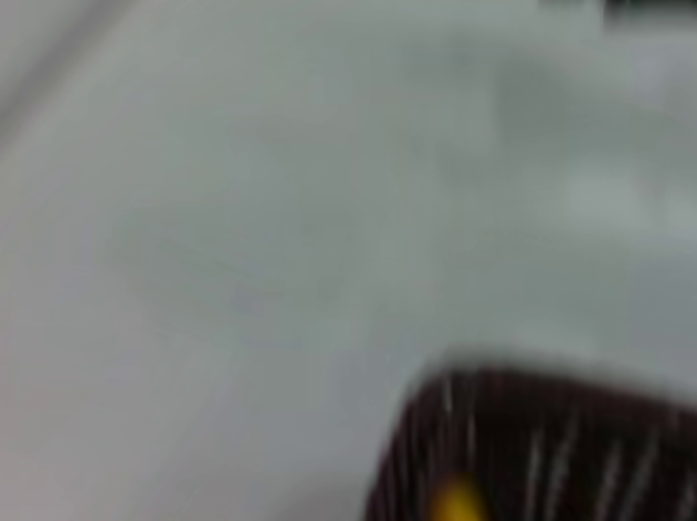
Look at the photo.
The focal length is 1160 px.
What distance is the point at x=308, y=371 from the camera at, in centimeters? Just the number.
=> 49.5
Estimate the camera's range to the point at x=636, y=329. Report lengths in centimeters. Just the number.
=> 52.9
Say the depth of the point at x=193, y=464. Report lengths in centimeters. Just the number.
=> 46.0
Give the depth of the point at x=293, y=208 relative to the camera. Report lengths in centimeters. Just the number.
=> 55.6
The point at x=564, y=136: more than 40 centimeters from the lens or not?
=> yes
